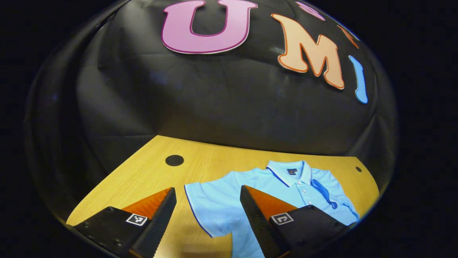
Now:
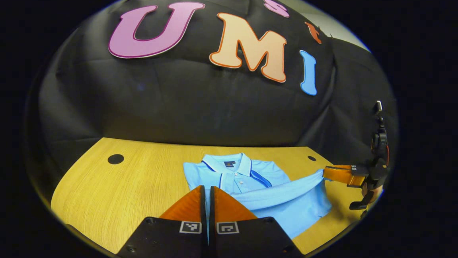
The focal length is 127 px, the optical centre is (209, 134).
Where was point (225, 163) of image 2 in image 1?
[288, 170]
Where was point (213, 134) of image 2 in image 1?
[277, 139]
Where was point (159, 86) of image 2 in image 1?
[226, 86]
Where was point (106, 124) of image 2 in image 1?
[161, 122]
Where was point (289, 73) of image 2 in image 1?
[346, 79]
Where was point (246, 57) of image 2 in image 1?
[310, 61]
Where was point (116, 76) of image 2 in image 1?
[175, 72]
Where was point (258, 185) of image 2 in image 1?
[317, 194]
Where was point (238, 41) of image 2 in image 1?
[300, 44]
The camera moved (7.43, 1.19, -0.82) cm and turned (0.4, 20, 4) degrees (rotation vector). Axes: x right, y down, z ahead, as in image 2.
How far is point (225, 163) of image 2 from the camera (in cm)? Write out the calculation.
Match in image 1: (288, 170)
Lens distortion: too large to triangulate
Depth by eye ≈ 39.7 cm
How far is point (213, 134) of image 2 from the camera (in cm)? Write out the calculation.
Match in image 1: (277, 139)
Lens distortion: too large to triangulate
Depth by eye ≈ 46.9 cm
